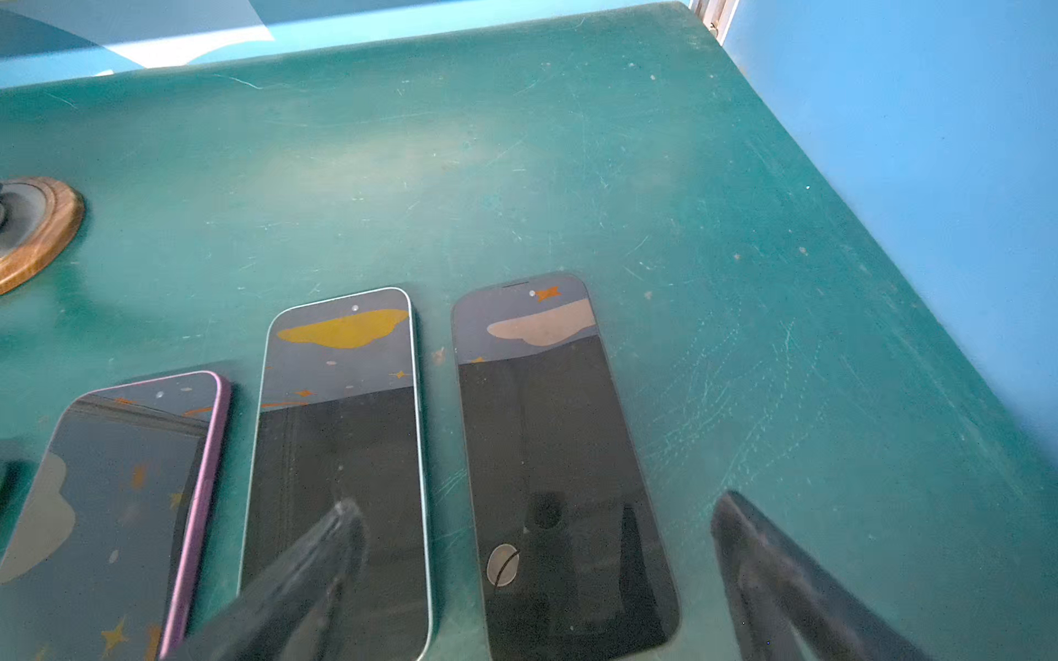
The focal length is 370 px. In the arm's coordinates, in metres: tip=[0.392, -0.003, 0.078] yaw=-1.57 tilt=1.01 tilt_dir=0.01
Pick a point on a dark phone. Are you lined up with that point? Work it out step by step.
Dark phone: pixel (575, 574)
Spot straight below the gripper: (530, 525)
Error right in the picture ≈ 0.016 m
Error up in the picture ≈ -0.015 m
Picture right, in the arm's axes = (cos(yaw), sin(yaw)) = (cos(-1.57), sin(-1.57)) = (0.001, -1.000)
Picture up, in the arm's axes = (-sin(yaw), cos(yaw)) = (1.000, 0.001)
Move = error right × picture right + error up × picture up = 0.016 × (0.001, -1.000) + (-0.015) × (1.000, 0.001) = (-0.015, -0.016) m
Goal = tip + move = (0.392, -0.003) + (-0.015, -0.016) = (0.377, -0.019) m
Length of the move = √((-0.015)² + (-0.016)²) = 0.022 m
Lined up (within 0.02 m)? 0.022 ≥ 0.02, so no
